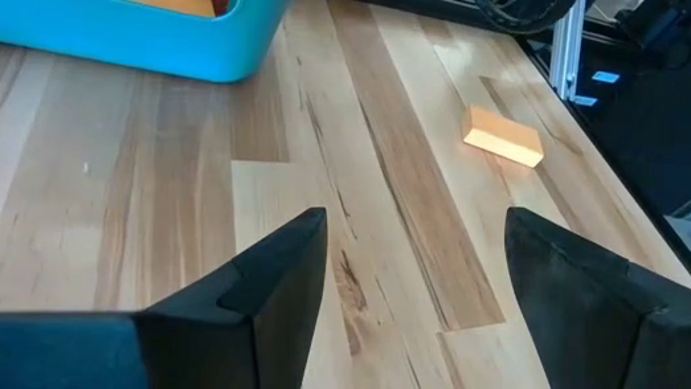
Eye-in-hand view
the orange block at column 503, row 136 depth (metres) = 0.314
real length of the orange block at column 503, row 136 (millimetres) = 64
